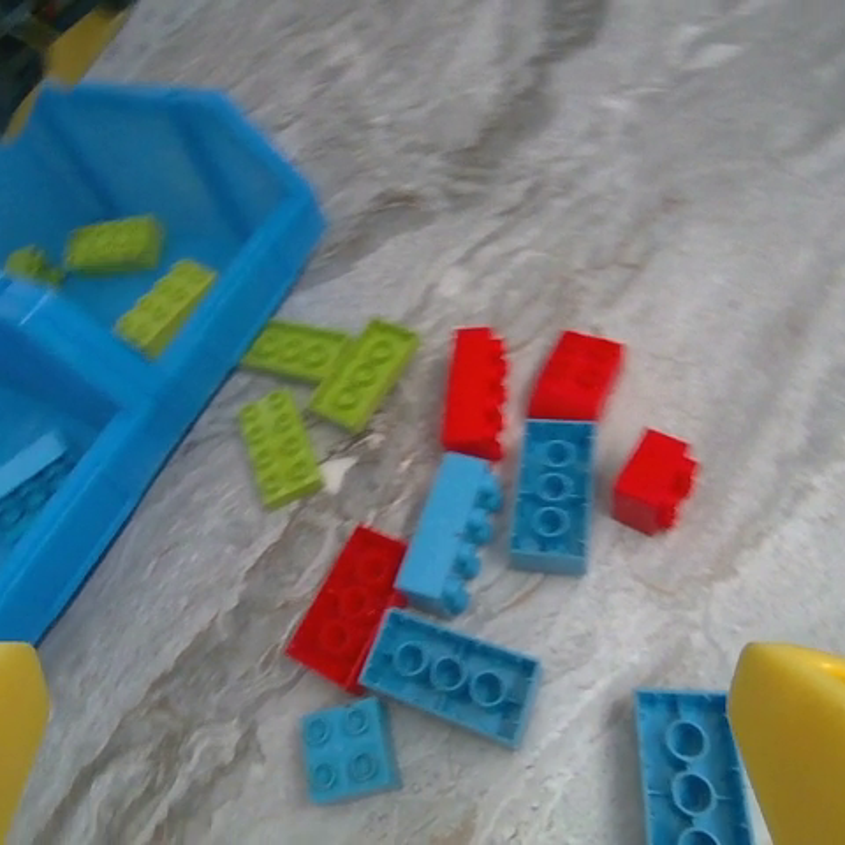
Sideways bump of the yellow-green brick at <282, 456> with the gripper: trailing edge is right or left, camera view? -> Right.
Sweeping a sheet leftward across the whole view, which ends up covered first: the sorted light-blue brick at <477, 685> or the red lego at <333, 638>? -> The sorted light-blue brick.
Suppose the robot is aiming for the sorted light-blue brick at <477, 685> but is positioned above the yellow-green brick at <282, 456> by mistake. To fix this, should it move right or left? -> Right.
